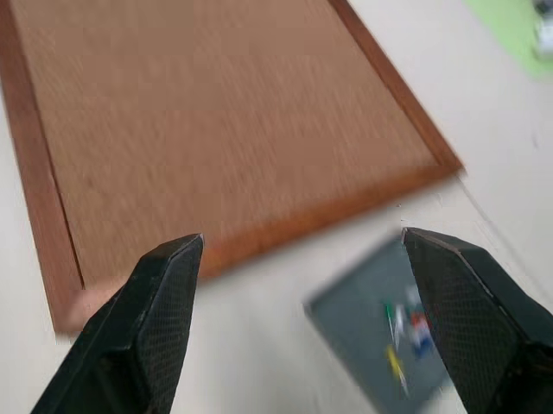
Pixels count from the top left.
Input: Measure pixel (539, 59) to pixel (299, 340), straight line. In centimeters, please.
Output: I'd say 39.4 cm.
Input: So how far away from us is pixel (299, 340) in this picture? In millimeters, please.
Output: About 204 mm from the camera.
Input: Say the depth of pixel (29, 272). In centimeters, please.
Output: 19.0 cm from the camera.
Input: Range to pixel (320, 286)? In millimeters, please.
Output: That's 219 mm.
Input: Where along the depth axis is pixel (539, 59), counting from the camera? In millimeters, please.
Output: It's roughly 360 mm from the lens.
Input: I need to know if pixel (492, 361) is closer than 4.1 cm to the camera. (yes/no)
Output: No.
